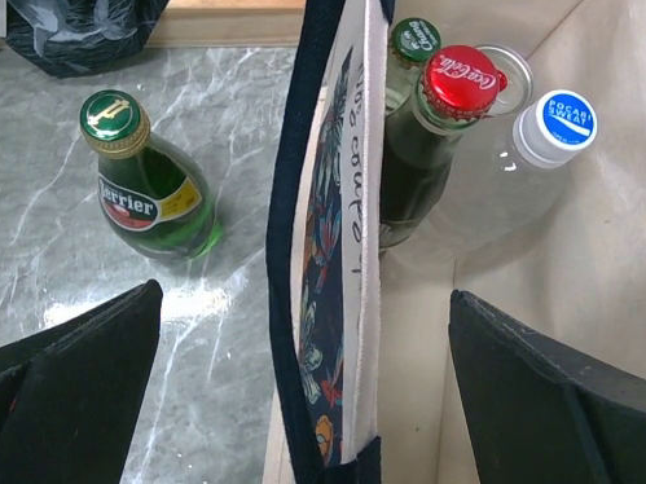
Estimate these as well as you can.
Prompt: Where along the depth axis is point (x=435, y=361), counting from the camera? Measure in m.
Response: approximately 0.397 metres

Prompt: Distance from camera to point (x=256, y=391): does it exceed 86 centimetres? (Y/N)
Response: N

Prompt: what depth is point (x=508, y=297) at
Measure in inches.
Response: approximately 13.6 inches

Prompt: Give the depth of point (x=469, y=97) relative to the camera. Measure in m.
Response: approximately 0.174 metres

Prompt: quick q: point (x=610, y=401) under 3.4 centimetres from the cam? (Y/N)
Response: N

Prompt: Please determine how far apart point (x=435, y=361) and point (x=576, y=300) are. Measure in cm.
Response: approximately 14.5 centimetres

